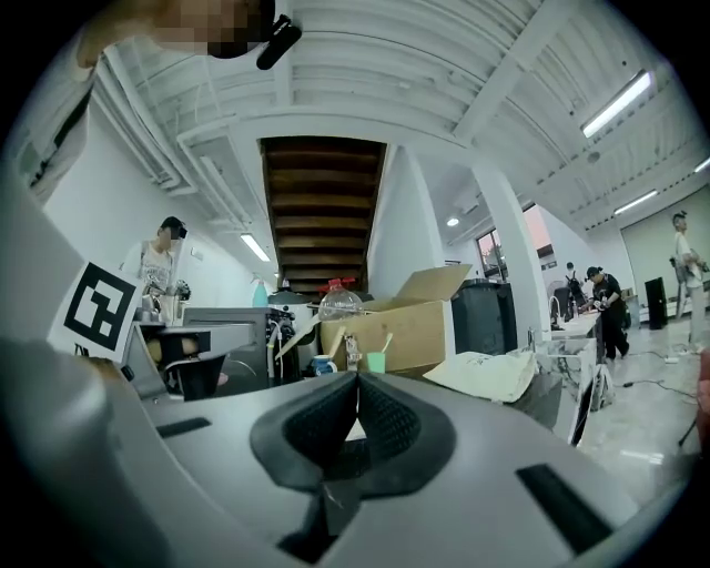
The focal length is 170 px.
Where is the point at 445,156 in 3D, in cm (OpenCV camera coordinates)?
(89.7, -138.1, 135.4)

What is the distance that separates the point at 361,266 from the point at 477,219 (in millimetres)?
6007

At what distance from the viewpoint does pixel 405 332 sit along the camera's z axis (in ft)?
2.223

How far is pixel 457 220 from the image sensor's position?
18.939 ft

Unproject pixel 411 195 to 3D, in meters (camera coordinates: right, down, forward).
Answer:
(0.442, -0.800, 1.280)

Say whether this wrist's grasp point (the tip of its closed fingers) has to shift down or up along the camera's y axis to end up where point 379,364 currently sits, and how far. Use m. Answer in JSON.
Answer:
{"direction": "down", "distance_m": 0.216}

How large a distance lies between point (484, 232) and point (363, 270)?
22.198 ft

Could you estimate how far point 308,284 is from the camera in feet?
8.708

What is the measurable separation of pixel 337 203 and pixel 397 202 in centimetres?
67.6

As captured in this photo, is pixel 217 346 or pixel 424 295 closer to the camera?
pixel 217 346

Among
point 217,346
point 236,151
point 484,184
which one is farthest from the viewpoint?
point 484,184

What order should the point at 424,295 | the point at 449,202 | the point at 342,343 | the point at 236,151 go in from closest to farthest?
the point at 342,343
the point at 424,295
the point at 236,151
the point at 449,202

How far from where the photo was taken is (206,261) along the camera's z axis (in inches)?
83.32

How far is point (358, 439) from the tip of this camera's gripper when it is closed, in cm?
24.7

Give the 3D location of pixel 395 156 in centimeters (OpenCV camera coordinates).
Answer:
(39.3, -143.4, 150.7)

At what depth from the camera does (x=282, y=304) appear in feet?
4.727

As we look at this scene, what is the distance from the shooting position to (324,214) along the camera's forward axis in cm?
194.3

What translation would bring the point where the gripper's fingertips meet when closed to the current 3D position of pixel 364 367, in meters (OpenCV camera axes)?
(0.027, 0.236, 0.480)

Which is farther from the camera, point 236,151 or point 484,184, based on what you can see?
point 484,184

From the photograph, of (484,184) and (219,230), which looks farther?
(219,230)

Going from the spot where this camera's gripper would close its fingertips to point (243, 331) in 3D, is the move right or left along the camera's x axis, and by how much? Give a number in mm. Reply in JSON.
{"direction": "left", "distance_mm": 115}

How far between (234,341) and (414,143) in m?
1.928

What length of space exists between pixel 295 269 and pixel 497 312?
8.323 feet

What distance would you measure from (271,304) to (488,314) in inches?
72.50

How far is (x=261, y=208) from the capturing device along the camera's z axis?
200.1cm

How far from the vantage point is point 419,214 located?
3.877 feet

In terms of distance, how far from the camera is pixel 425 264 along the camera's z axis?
45.29 inches
